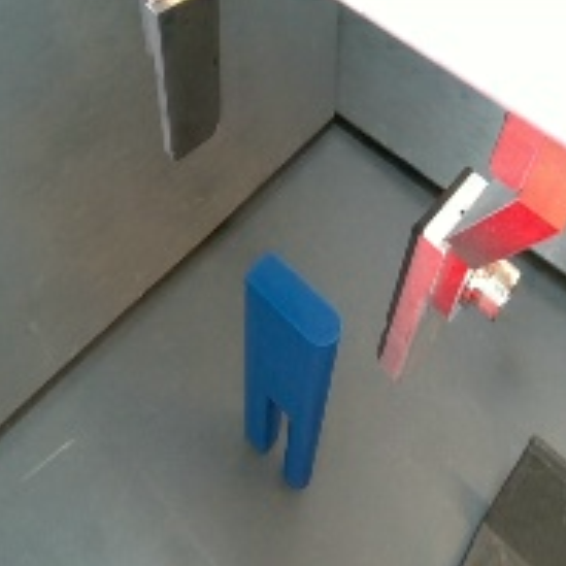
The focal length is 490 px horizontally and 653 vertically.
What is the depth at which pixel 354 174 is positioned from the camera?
37.2 cm

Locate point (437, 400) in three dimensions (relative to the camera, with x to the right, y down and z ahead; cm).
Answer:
(8.8, 5.1, 28.1)

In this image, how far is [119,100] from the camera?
11.25 inches

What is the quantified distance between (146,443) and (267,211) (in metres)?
0.152

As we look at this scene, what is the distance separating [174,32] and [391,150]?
0.270m

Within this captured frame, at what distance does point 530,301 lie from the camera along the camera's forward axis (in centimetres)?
32.3

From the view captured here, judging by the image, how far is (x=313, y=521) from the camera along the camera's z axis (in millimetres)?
240

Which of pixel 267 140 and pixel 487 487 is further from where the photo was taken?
pixel 267 140

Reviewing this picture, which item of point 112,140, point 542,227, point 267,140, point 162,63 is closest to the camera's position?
point 542,227

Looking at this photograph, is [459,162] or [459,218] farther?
[459,162]

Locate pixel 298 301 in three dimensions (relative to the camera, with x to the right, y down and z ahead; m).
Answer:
(0.006, 0.005, 0.180)

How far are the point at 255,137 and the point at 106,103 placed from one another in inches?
4.11

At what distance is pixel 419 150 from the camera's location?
0.365 metres

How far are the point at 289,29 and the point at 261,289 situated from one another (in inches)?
9.04

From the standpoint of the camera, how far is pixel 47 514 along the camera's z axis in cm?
23.1

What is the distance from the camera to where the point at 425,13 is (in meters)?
0.078

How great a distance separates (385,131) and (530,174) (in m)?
0.294

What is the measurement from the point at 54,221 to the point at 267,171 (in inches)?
5.88

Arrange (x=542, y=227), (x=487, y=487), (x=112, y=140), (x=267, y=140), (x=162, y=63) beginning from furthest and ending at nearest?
(x=267, y=140)
(x=112, y=140)
(x=487, y=487)
(x=162, y=63)
(x=542, y=227)

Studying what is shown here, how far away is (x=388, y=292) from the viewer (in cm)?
31.8

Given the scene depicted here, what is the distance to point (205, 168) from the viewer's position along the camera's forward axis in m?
0.320

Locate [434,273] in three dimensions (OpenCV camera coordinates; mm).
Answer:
(33, -1, 109)
